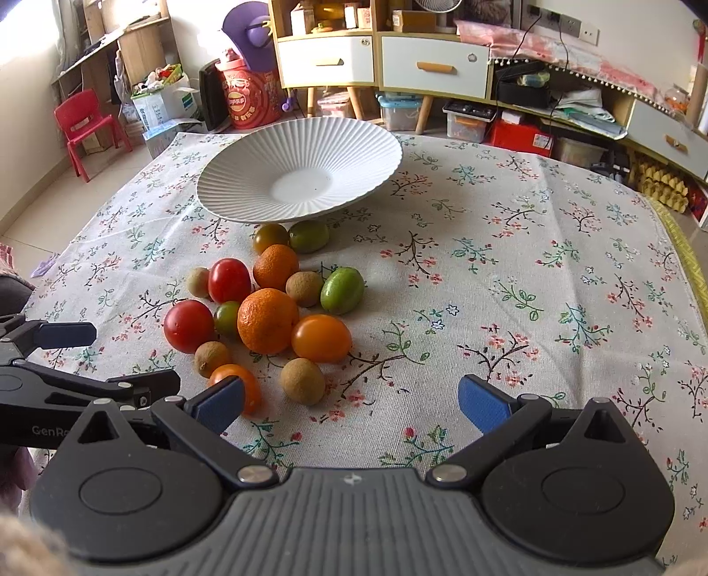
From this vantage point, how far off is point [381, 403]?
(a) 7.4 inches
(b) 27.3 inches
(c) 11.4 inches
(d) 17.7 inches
a
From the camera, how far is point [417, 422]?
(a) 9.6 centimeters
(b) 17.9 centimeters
b
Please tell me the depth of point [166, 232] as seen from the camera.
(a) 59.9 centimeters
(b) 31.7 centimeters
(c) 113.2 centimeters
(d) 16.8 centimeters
b
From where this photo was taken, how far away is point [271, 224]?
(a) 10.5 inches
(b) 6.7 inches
a
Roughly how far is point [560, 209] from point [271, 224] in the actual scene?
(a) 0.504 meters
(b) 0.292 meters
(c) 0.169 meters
b
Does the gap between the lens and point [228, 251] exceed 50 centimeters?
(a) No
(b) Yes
a
